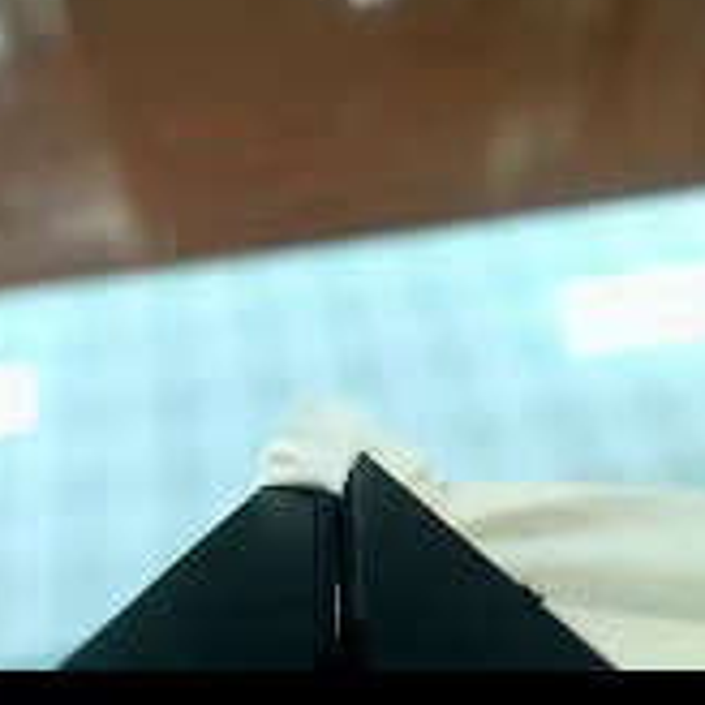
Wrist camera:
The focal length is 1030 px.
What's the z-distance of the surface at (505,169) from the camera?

I'd estimate 44.0 in.

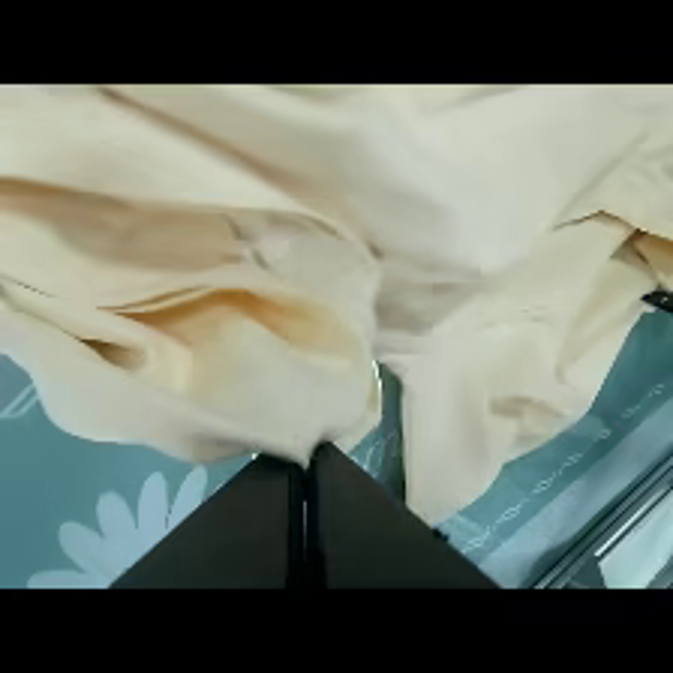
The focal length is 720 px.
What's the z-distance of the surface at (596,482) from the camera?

I'd estimate 20.9 in.

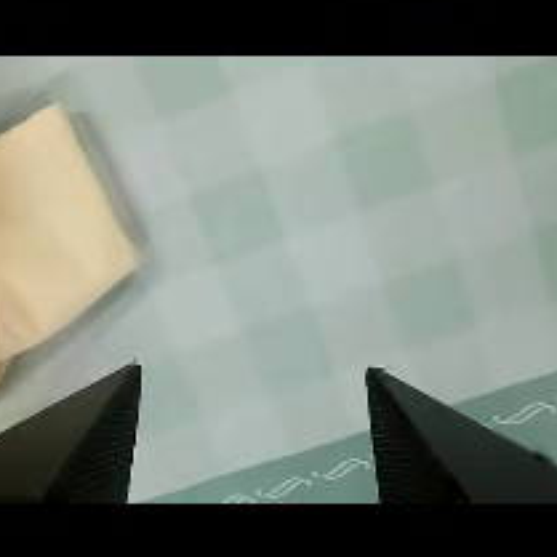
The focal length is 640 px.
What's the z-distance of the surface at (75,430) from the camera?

I'd estimate 3.5 in.

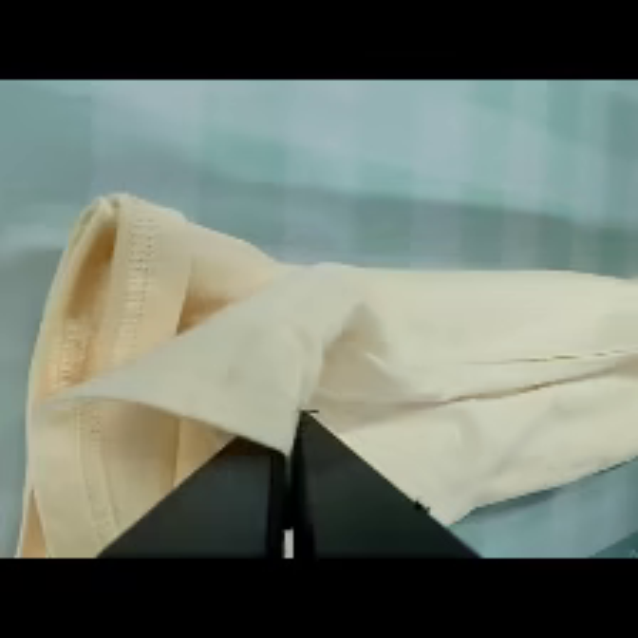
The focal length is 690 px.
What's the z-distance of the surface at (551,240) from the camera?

I'd estimate 15.7 in.

